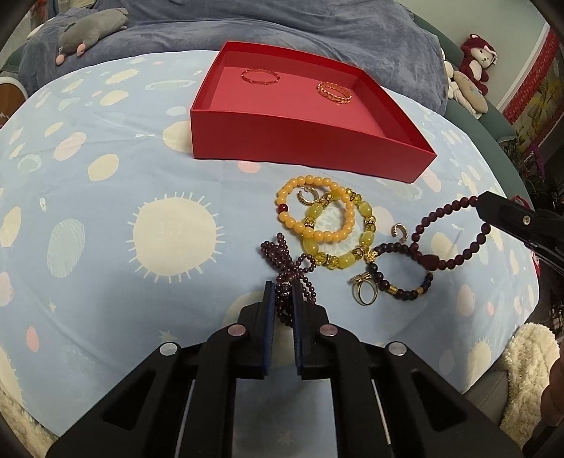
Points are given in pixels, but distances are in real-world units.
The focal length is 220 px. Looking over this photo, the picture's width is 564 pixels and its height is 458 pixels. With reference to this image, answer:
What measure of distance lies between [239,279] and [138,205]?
95 mm

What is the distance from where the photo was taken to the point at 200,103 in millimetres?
161

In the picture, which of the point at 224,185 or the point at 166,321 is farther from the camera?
the point at 224,185

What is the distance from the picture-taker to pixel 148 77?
24.2cm

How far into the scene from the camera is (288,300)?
123 mm

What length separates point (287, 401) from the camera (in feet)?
0.337

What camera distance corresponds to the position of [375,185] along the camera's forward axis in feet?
0.699

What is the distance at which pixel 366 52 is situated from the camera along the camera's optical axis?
0.811 metres

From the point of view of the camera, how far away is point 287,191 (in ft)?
0.573

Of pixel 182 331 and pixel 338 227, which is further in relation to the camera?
pixel 338 227

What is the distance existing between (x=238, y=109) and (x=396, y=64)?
1.110 meters

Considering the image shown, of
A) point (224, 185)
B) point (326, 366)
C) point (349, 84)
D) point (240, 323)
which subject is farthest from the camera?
point (349, 84)

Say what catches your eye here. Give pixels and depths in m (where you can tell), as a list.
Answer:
- red box [300, 138]: 0.170 m
- gold woven bangle [335, 92]
- thin red-gold bangle [260, 76]
- orange bead bracelet [315, 215]
- yellow-green bead bracelet [342, 233]
- small silver ring [306, 198]

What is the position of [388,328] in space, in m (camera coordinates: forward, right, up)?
(0.140, 0.078, -0.073)

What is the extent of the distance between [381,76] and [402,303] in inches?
40.07

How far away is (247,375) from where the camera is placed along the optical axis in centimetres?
6.5

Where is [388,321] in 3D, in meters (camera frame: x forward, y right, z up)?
(0.142, 0.079, -0.069)

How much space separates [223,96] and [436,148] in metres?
0.374
